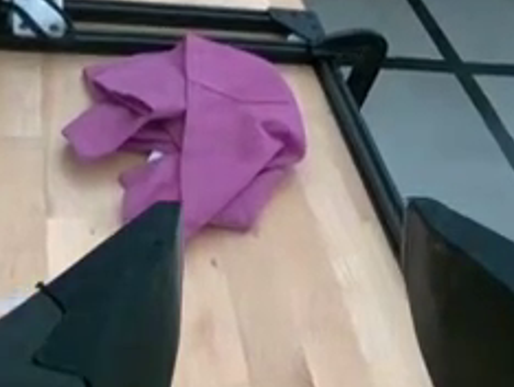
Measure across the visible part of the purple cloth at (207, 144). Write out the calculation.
True size ≈ 18.7 cm
Edges: (93, 106), (286, 170)
Apparent size = sqrt((286 - 93)^2 + (170 - 106)^2) = 203 px
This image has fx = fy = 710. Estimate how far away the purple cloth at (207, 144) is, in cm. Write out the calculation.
Distance = focal length * true size / apparent size = 710 * 18.7 / 203 = 65.4 cm
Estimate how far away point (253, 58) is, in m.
0.733
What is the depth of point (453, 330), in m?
0.085
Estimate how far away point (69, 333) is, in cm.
6.4
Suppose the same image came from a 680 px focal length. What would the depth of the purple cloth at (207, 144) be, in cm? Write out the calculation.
Distance = focal length * true size / apparent size = 680 * 18.7 / 203 = 62.6 cm
